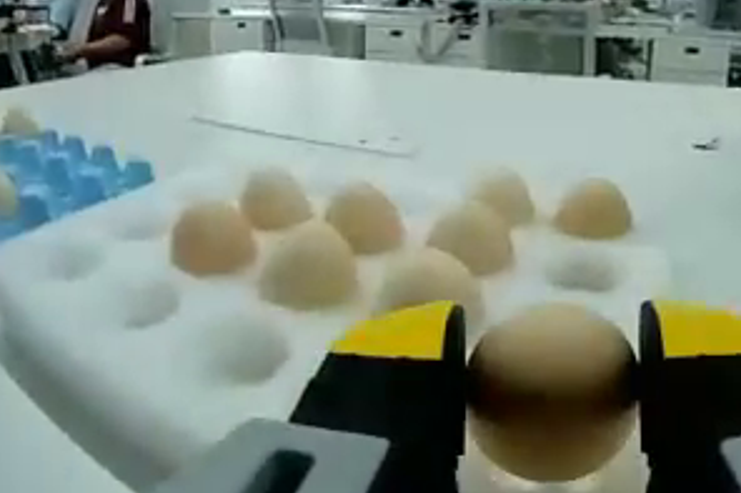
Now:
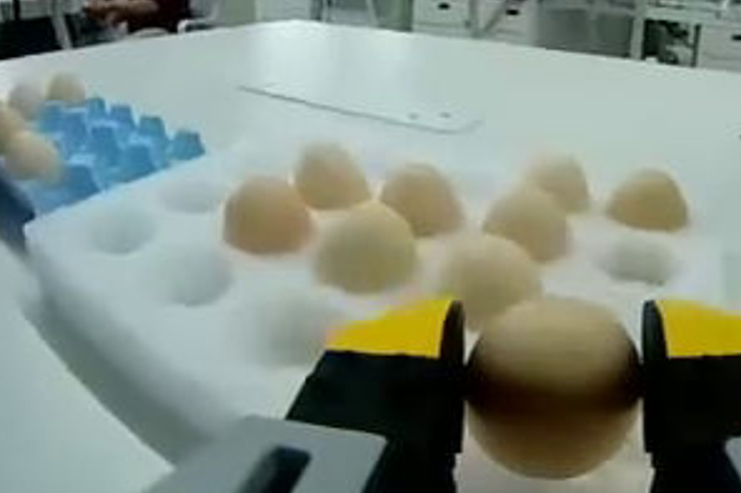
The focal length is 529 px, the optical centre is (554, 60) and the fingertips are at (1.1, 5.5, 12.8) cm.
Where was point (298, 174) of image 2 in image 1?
[242, 198]
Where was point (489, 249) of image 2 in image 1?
[433, 264]
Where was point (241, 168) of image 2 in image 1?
[188, 194]
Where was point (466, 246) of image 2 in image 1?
[409, 262]
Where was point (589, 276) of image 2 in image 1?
[534, 287]
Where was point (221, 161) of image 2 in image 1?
[169, 188]
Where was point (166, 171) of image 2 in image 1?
[116, 199]
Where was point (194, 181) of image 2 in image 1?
[142, 207]
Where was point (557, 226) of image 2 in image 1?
[501, 239]
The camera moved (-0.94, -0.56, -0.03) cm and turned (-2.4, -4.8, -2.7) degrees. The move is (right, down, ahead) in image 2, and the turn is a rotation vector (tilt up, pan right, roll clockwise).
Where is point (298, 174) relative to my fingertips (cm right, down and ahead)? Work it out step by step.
In image 1: (242, 198)
Lens distortion: too large to triangulate
Estimated depth ≈ 24.5 cm
Right of the camera ≈ -13.2 cm
Down from the camera ≈ 5.9 cm
From the fingertips = (right, down, depth) - fingertips = (-13.2, 5.9, 24.5) - (1.1, 5.5, 12.8) = (-14.3, 0.4, 11.7) cm
Between the fingers? no
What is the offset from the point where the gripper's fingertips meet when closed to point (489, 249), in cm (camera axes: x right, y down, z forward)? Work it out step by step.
In image 1: (433, 264)
Lens distortion: too large to triangulate
Estimated depth ≈ 17.8 cm
Right of the camera ≈ -2.3 cm
Down from the camera ≈ 6.7 cm
From the fingertips = (right, down, depth) - fingertips = (-2.3, 6.7, 17.8) - (1.1, 5.5, 12.8) = (-3.4, 1.2, 5.0) cm
Between the fingers? no
